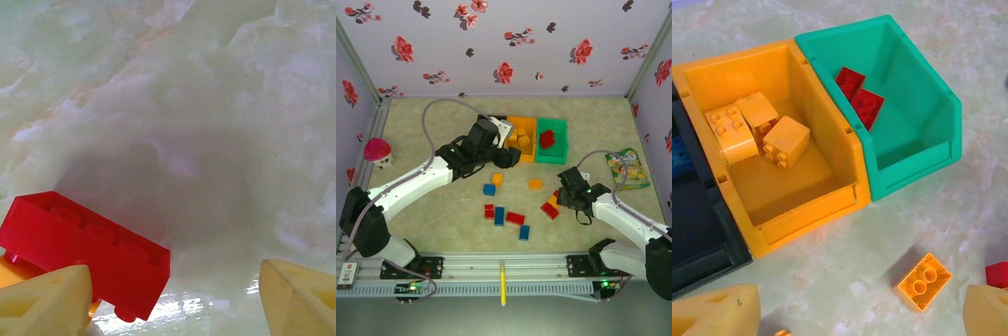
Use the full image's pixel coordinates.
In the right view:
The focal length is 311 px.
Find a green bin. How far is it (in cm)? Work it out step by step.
Location: (921, 152)
Endpoints: (854, 23), (927, 174)
Size in the image = sqrt((927 - 854)**2 + (174 - 23)**2) = 168 px
Real size ~ 18.5 cm
Depth = focal length * real size / size in the image = 311 * 18.5 / 168 = 34.2 cm
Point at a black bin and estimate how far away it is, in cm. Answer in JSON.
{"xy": [677, 255], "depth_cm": 28.0}
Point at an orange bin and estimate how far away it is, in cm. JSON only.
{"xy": [803, 207], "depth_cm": 27.5}
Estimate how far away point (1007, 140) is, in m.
0.414
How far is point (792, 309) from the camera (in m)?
0.281
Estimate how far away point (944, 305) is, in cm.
30.7
